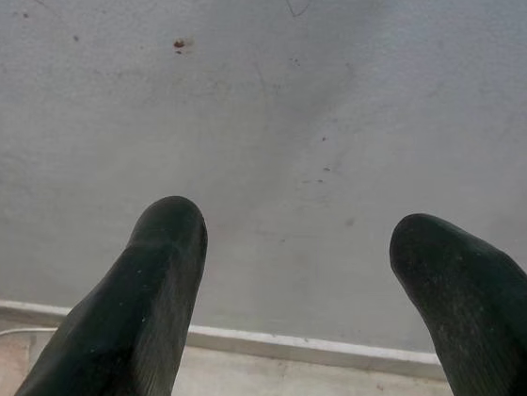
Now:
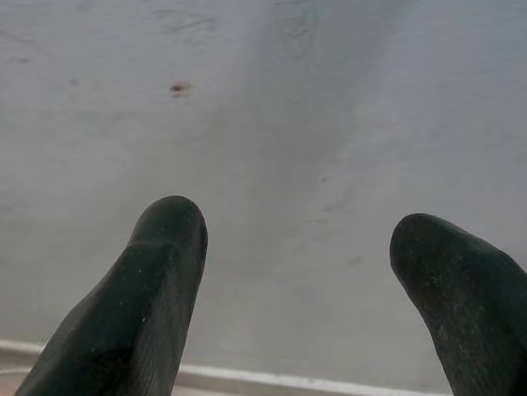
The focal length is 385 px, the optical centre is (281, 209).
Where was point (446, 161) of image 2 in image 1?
[441, 121]
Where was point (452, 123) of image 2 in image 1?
[447, 82]
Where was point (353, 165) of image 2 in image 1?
[350, 125]
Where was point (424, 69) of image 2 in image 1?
[422, 27]
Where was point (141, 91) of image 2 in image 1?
[143, 48]
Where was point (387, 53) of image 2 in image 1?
[386, 10]
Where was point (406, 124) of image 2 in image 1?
[402, 84]
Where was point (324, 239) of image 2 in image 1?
[321, 200]
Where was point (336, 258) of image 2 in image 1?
[332, 218]
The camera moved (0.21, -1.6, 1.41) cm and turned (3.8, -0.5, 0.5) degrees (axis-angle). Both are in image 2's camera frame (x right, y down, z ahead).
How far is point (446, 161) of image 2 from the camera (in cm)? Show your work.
Match in image 1: (441, 121)
Lens distortion: small
Without the rotation = (441, 121) rotated by (-3.8, 0.5, -0.5) degrees = (442, 146)
Disparity in y = 146 - 161 = -15 px
Pixels from centre = 146 - 209 = -63 px
Depth = (focal length * move down - pixels from centre * move ahead) / disparity = (385 * (-1.6) - (-63) * 1.41) / (-15) = (-616 - (-88.83)) / (-15) = -527.17 / (-15) = 35.1 cm
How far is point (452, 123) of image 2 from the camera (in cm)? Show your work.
Match in image 1: (447, 82)
Lens distortion: small
Without the rotation = (447, 82) rotated by (-3.8, 0.5, -0.5) degrees = (447, 108)
Disparity in y = 108 - 123 = -15 px
Pixels from centre = 108 - 209 = -101 px
Depth = (focal length * move down - pixels from centre * move ahead) / disparity = (385 * (-1.6) - (-101) * 1.41) / (-15) = (-616 - (-142.41)) / (-15) = -473.59 / (-15) = 31.6 cm
